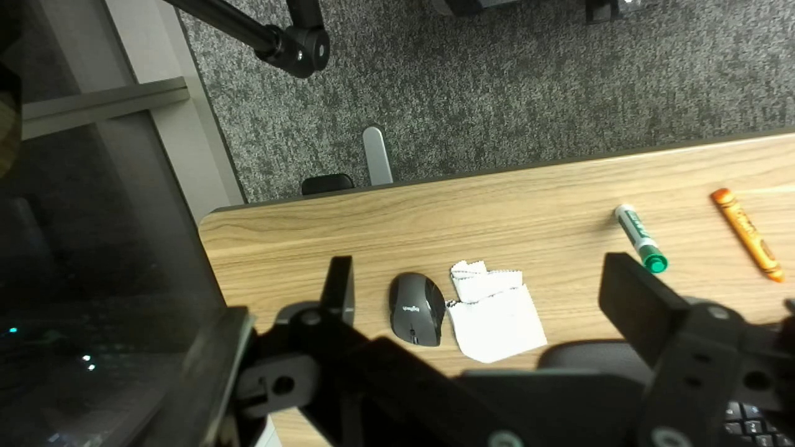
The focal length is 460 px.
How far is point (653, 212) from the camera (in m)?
0.481
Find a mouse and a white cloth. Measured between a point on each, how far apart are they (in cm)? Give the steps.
Mouse: pixel (416, 308), depth ≈ 55.1 cm
White cloth: pixel (497, 323), depth ≈ 56.5 cm
Offset in the image plane ≈ 10.3 cm
Depth offset = 56.5 − 55.1 = 1.4 cm
Total distance = √(offset in the image plane² + depth offset²) = √(10.3² + 1.4²) = 10.4 cm
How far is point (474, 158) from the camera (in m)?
1.287
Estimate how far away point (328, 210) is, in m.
0.575
